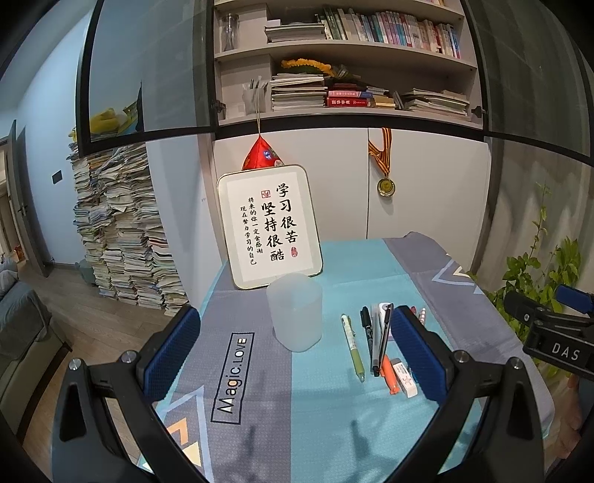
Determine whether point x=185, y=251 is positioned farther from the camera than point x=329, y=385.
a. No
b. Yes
b.
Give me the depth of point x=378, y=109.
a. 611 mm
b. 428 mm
a.
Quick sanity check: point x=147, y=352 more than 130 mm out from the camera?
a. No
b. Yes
a.
